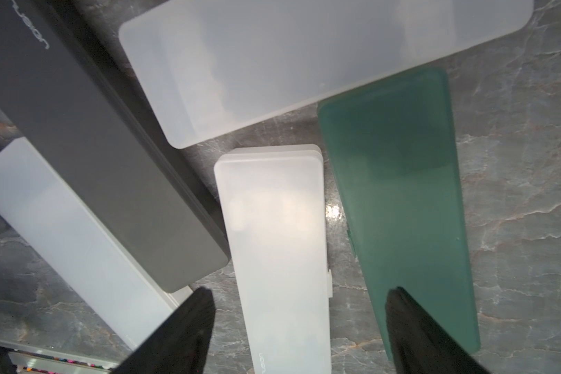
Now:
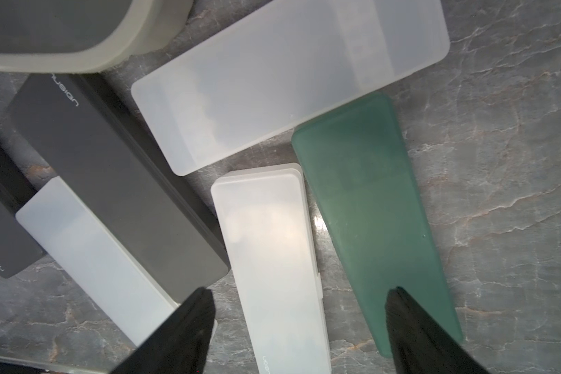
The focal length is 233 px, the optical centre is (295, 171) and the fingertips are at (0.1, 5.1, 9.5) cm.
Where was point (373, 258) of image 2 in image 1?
[396, 258]
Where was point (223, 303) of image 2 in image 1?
[217, 293]
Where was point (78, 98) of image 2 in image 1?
[48, 38]
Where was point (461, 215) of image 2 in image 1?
[493, 218]
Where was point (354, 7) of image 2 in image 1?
out of view
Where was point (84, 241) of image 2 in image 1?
[56, 217]
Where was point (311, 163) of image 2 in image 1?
[337, 145]
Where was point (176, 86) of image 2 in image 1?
[176, 35]
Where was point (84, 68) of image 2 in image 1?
out of view
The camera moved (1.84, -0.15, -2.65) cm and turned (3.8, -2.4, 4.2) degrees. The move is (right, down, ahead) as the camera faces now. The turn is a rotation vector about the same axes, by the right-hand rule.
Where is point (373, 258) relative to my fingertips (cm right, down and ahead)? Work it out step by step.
In image 1: (396, 258)
Lens distortion: small
Without the rotation = (396, 258) rotated by (-3.8, 2.4, -4.2) degrees = (418, 270)
Parallax in x = 418 - 373 = 45 px
Pixels from centre = 418 - 295 = 123 px
Depth = (focal length · move right - pixels from centre · move ahead) / parallax = (233 · 1.84 - 123 · (-2.65)) / 45 = (428.72 - (-325.95)) / 45 = 754.67 / 45 = 16.8 cm
Right of the camera ≈ 5.6 cm
Down from the camera ≈ 5.8 cm
Offset = (right, down, depth) - fingertips = (5.6, 5.8, 16.8) - (0.1, 5.1, 9.5) = (5.5, 0.7, 7.3) cm
Would the fingertips close on that exact spot? no
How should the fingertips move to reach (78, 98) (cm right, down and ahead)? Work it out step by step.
In image 1: (48, 38)
Lens distortion: small, but non-square pixels can throw off triangulation
Estimated depth ≈ 16.2 cm
Right of the camera ≈ -15.2 cm
Down from the camera ≈ -4.8 cm
Offset = (right, down, depth) - fingertips = (-15.2, -4.8, 16.2) - (0.1, 5.1, 9.5) = (-15.3, -9.9, 6.7) cm
Would the fingertips close on that exact spot? no
